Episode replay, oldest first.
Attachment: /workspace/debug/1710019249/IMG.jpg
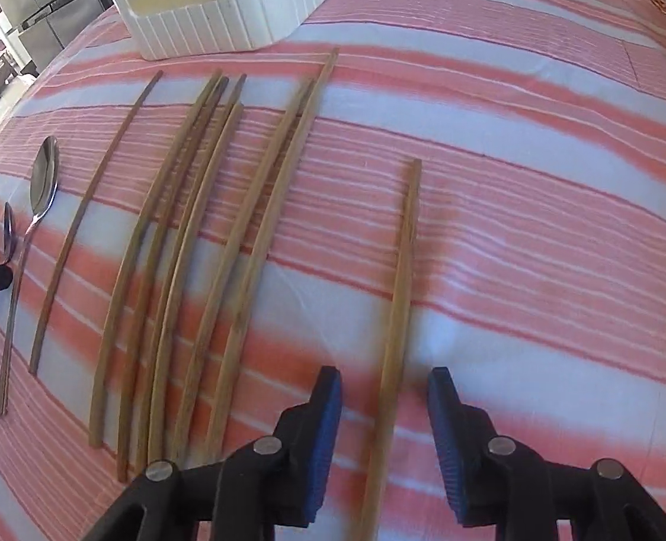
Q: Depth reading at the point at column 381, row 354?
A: 127mm
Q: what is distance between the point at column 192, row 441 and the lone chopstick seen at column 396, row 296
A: 99mm
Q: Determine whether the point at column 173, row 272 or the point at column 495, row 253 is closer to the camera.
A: The point at column 495, row 253
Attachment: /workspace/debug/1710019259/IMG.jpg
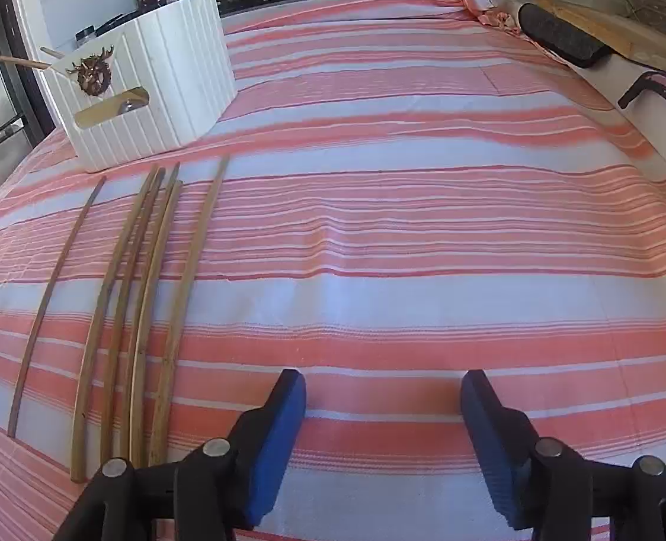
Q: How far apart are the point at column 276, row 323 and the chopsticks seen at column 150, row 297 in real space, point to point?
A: 73mm
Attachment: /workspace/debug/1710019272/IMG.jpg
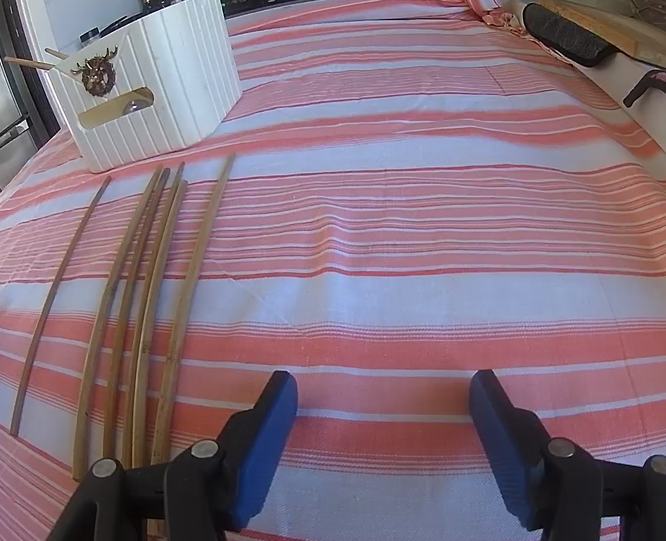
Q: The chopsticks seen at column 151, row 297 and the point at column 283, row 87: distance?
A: 262mm
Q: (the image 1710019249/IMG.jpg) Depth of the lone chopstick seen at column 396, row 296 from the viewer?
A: 134mm
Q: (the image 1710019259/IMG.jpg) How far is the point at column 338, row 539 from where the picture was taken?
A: 90mm
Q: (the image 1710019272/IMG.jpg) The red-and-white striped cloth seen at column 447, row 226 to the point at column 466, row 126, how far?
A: 107mm
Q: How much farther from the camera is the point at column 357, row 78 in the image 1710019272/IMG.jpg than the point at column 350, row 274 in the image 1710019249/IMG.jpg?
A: 178mm
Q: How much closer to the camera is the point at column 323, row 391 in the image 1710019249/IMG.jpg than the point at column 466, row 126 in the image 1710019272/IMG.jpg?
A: 121mm
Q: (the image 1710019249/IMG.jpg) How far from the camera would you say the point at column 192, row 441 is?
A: 125mm
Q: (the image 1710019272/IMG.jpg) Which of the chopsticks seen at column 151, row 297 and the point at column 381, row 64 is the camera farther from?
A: The point at column 381, row 64
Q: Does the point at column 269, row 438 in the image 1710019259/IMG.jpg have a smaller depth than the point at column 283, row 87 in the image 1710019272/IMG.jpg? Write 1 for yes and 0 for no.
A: 1
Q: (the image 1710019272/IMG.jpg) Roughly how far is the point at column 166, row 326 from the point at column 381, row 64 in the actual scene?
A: 329mm
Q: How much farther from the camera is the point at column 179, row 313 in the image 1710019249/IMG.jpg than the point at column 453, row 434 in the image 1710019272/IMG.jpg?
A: 42mm
